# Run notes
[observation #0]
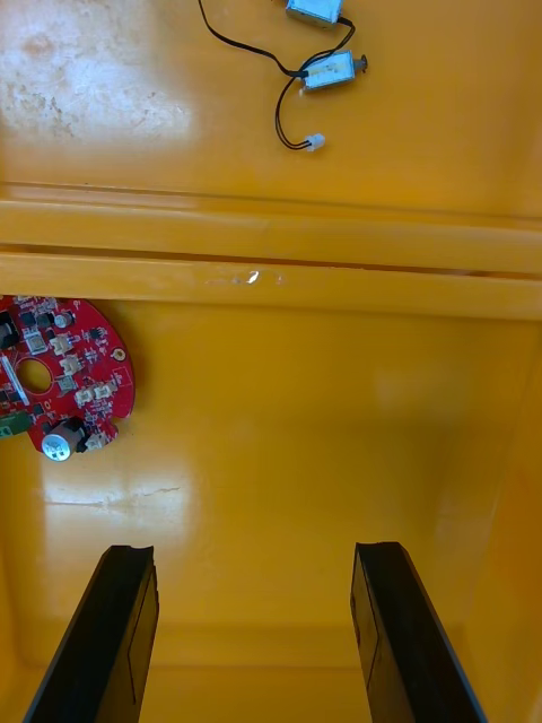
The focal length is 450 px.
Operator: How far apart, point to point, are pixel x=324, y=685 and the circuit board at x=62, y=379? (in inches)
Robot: Close to 10.8 inches.
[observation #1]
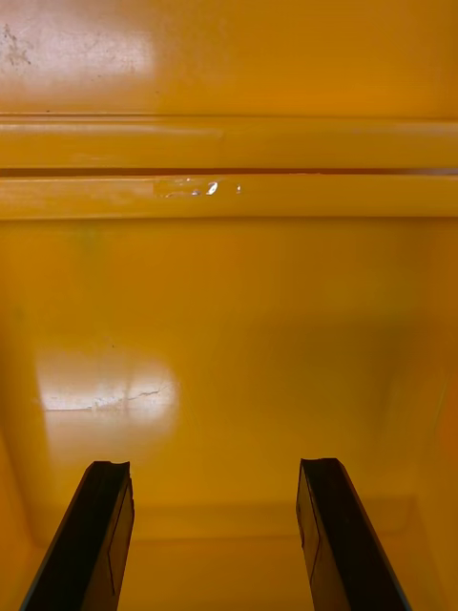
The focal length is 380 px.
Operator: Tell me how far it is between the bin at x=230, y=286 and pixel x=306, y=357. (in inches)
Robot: 2.7 inches
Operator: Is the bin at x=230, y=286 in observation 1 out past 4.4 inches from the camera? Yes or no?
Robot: yes
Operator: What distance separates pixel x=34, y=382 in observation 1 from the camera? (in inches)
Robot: Roughly 9.4 inches.
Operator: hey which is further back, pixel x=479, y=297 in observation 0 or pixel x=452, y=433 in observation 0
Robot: It would be pixel x=452, y=433 in observation 0.
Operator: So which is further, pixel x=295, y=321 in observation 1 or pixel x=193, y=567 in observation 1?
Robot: Farther: pixel x=193, y=567 in observation 1
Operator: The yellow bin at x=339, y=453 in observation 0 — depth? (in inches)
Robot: That's 9.9 inches.
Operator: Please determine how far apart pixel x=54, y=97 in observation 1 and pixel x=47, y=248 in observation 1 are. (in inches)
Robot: That's roughly 3.0 inches.
